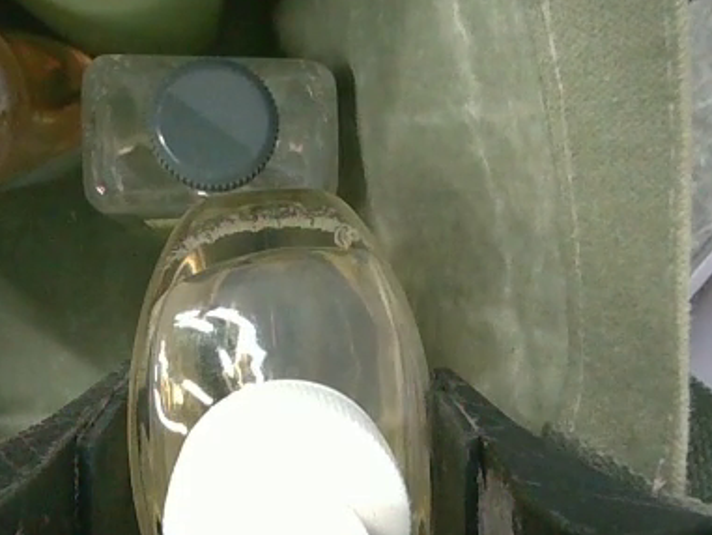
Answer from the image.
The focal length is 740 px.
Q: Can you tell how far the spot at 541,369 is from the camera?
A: ~13.1 centimeters.
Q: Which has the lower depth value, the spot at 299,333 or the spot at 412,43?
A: The spot at 299,333.
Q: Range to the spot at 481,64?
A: ~13.4 centimeters.
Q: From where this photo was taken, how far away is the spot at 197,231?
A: ~14.0 centimeters.
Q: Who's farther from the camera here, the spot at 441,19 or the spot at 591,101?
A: The spot at 441,19.
